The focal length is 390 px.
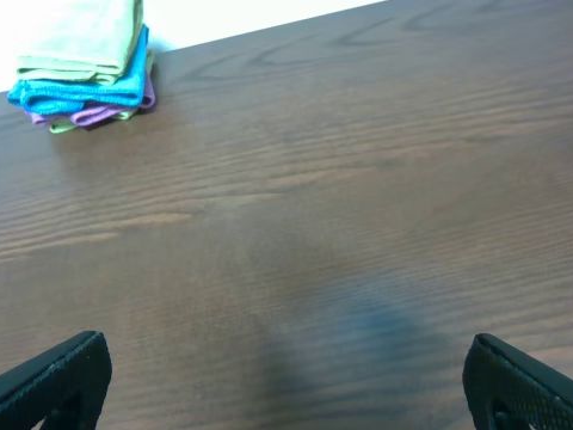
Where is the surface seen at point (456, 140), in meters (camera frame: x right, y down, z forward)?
(0.148, -0.065, 0.338)

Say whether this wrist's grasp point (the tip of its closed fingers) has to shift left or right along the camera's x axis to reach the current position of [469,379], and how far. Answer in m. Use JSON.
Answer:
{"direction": "right", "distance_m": 0.046}

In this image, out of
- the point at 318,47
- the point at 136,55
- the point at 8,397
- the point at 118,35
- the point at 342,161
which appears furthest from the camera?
the point at 318,47

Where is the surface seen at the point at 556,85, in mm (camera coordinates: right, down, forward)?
(261, -125, 372)

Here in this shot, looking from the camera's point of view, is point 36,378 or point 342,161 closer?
point 36,378

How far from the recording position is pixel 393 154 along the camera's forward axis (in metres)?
0.337

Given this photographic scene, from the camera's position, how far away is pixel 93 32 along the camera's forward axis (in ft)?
1.285

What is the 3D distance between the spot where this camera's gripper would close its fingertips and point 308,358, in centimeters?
14.1

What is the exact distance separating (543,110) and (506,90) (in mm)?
44

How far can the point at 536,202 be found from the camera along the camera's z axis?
0.280 meters

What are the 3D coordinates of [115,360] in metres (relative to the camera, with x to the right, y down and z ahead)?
(-0.108, 0.092, 0.242)

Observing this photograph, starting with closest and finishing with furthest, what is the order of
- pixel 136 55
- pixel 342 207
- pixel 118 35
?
1. pixel 342 207
2. pixel 118 35
3. pixel 136 55

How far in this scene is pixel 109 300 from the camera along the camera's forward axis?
0.898 feet

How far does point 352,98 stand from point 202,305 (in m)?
0.264

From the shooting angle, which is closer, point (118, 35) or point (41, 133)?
point (118, 35)

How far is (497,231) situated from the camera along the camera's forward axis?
0.268 metres

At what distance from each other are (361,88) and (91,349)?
0.388m

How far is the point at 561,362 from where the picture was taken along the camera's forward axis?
20.5cm

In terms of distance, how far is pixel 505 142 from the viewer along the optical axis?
12.89 inches

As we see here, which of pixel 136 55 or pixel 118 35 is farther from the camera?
pixel 136 55

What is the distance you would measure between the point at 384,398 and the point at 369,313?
5.0 cm

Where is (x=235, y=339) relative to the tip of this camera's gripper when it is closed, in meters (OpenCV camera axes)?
(-0.030, 0.044, 0.145)

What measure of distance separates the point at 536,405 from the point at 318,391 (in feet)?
0.522

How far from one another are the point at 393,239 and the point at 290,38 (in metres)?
0.368

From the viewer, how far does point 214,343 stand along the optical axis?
9.47 inches

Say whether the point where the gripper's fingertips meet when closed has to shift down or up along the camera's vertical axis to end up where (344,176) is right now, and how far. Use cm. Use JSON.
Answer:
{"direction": "up", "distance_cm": 6.6}

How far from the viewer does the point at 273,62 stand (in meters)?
0.486
